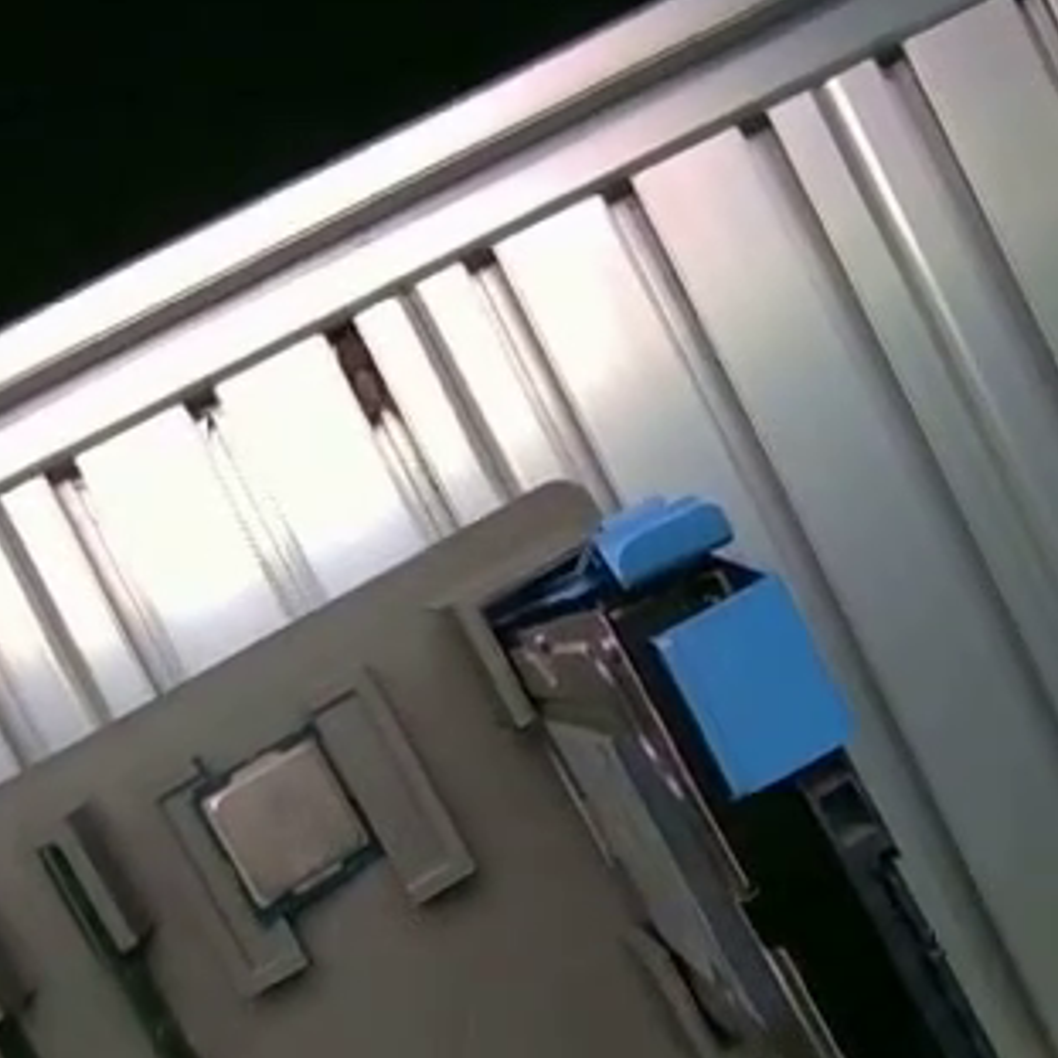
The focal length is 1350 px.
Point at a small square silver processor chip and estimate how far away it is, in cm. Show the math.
Pixel: (284, 821)
Endpoints: (252, 764), (319, 883)
Span in the image = √((319 − 252)² + (883 − 764)²) = 137 px
True span ≈ 3.4 cm
Depth = focal length × true span / span in the image = 1350 × 3.4 / 137 = 33.5 cm
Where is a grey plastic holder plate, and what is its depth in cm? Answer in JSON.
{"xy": [392, 1005], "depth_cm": 34.1}
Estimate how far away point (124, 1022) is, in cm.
33.8
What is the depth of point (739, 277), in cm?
34.9
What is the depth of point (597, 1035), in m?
0.344
